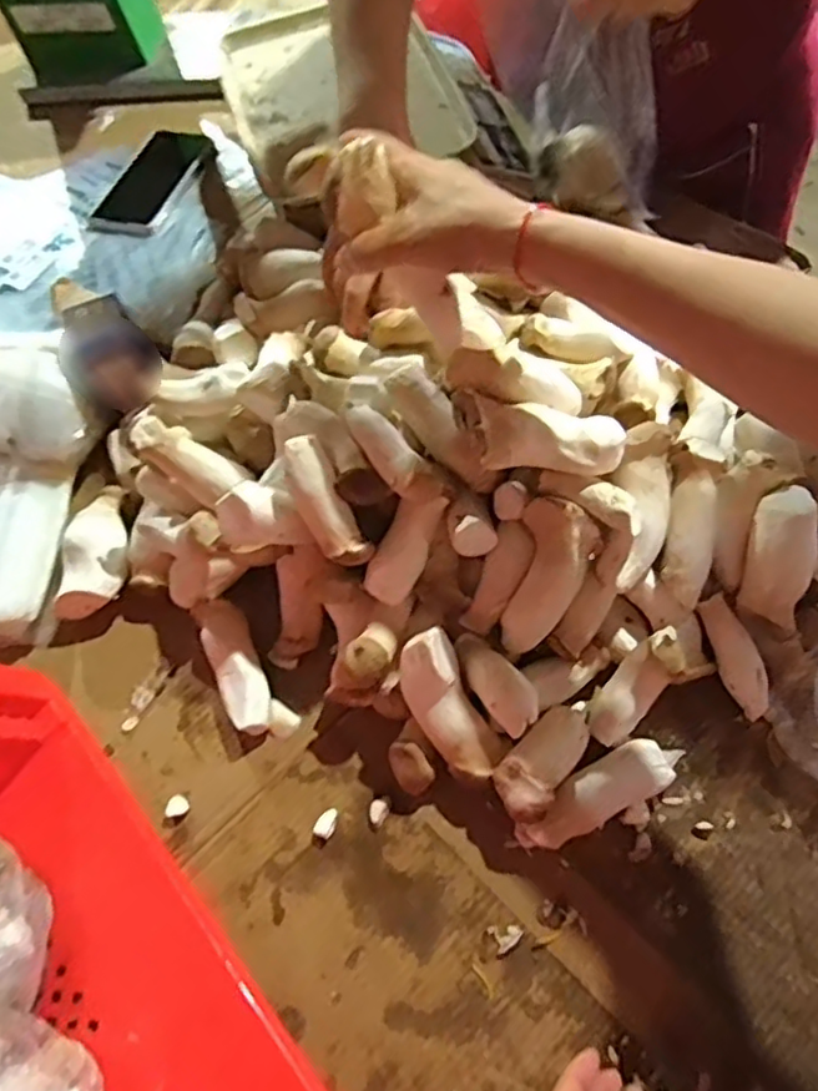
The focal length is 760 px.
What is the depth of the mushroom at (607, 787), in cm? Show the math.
Edge pixels: (520, 843), (680, 751)
Physical size parallel to the image plane ≈ 12.9 cm
Size in pixels = sqrt((680 - 520)^2 + (843 - 751)^2) = 185 px
Distance from the camera = focal length * physical size / size in pixels = 760 * 12.9 / 185 = 53.0 cm
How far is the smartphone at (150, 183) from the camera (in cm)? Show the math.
Edge pixels: (190, 133), (114, 234)
Physical size parallel to the image plane ≈ 13.7 cm
Size in pixels = sqrt((190 - 114)^2 + (234 - 133)^2) = 126 px
Distance from the camera = focal length * physical size / size in pixels = 760 * 13.7 / 126 = 82.6 cm
